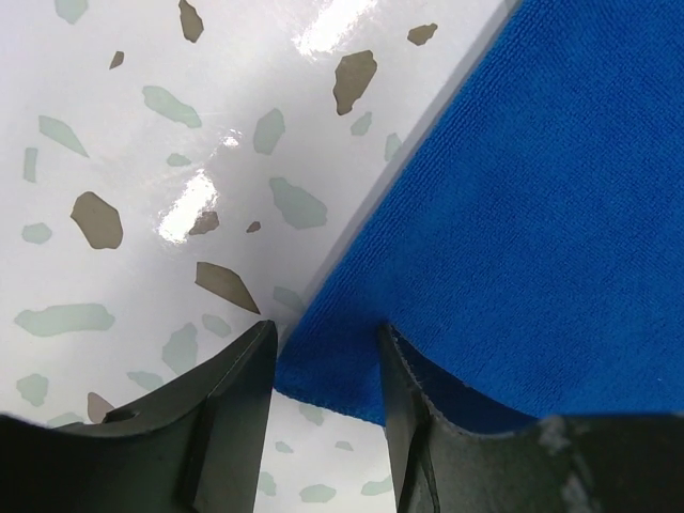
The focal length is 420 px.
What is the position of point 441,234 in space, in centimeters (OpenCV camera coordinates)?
(3.0, -0.8, 13.6)

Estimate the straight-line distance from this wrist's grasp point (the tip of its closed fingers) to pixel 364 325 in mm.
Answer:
14

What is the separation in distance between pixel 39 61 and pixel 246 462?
0.12m

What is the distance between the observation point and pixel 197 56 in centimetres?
11.7

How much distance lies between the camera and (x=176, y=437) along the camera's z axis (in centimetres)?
6.0

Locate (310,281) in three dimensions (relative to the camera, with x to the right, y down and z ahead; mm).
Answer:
(-13, 8, 146)

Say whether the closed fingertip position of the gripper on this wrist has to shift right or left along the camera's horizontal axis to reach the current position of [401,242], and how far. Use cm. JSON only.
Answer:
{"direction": "right", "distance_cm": 2.5}

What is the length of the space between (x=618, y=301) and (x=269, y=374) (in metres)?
0.13

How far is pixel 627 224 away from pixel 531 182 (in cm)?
4.2

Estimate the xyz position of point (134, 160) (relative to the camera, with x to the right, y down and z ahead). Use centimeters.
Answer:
(-6.5, -3.0, 12.6)

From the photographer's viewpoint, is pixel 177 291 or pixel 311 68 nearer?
pixel 311 68

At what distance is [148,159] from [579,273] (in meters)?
0.15

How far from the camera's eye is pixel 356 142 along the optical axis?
0.13 meters

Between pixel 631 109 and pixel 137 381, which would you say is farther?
pixel 137 381

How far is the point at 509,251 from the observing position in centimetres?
14.0

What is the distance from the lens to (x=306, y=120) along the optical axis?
126mm

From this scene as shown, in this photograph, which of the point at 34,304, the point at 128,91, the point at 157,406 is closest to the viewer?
the point at 157,406

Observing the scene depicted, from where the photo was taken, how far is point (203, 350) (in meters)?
0.15

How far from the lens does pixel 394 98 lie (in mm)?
126

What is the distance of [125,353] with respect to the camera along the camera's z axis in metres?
0.15

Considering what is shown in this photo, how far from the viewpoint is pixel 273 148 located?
0.13m

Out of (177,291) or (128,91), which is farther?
(177,291)

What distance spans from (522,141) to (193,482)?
4.92 inches

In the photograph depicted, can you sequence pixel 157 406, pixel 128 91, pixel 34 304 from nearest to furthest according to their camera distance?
pixel 157 406 → pixel 128 91 → pixel 34 304

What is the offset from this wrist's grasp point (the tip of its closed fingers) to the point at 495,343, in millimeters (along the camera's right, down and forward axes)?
(61, 6, 2)

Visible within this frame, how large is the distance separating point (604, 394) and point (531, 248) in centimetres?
8.0

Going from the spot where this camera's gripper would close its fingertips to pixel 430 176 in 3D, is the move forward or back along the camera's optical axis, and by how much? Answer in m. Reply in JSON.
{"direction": "back", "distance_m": 0.019}
